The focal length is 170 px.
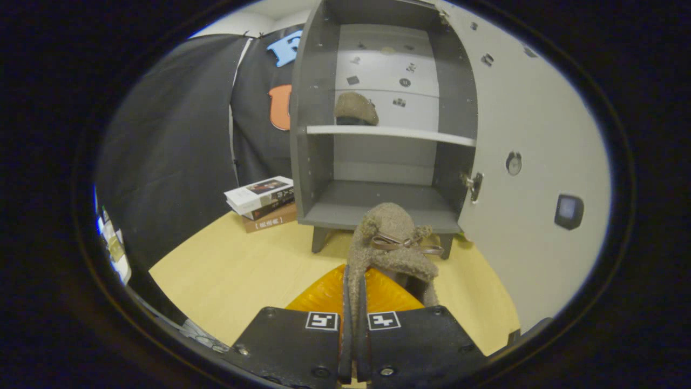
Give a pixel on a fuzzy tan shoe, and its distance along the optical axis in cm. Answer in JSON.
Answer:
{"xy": [391, 246], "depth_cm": 14.3}

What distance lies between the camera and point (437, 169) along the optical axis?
0.515m

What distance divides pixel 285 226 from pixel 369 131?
458 mm

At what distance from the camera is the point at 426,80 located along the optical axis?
0.431 meters

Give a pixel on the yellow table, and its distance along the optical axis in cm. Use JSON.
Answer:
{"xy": [238, 264], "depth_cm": 35.2}

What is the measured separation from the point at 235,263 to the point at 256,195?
257mm

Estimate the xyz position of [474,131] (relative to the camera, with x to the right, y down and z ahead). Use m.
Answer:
(0.265, -0.160, 0.274)

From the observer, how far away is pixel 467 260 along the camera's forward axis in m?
0.363

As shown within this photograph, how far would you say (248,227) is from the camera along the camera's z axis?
50.2 cm

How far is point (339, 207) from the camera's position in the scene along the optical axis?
1.371ft

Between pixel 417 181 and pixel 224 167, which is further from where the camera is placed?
pixel 224 167

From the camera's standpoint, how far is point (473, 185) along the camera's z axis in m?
0.273

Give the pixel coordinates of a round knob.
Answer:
(514, 162)

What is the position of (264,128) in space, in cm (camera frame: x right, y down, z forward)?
(-43.0, -39.2, 73.3)

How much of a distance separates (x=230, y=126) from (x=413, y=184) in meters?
0.988

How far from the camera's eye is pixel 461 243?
44.6cm

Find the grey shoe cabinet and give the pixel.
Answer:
(312, 135)

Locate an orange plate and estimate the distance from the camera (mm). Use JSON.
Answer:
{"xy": [324, 295], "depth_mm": 92}

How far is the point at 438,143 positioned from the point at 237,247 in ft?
2.434

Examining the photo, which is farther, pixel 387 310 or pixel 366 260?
pixel 366 260

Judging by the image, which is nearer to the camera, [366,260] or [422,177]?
[366,260]

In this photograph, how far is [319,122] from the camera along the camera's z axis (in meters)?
0.396
